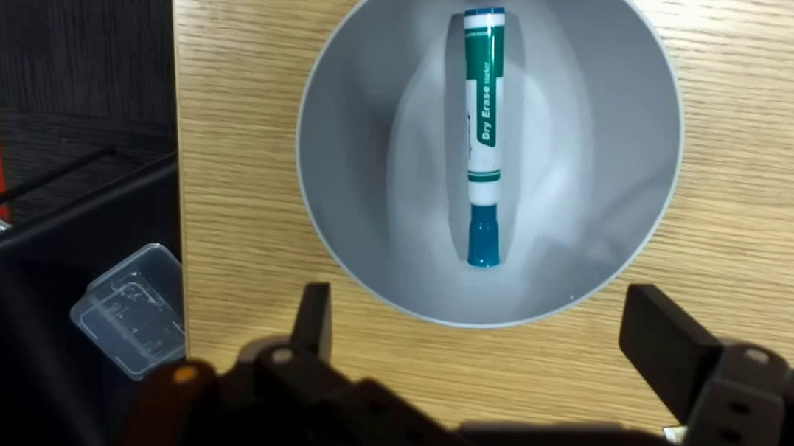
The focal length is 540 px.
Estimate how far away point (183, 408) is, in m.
0.097
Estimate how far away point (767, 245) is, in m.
0.311
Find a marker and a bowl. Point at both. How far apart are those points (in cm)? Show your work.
Marker: pixel (486, 122), depth ≈ 26.9 cm
Bowl: pixel (355, 160), depth ≈ 29.0 cm
Offset in the image plane ≈ 6.7 cm
Depth offset = 29.0 - 26.9 = 2.1 cm
Total distance = √(offset in the image plane² + depth offset²) = √(6.7² + 2.1²) = 7.0 cm
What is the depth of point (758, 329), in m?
0.327
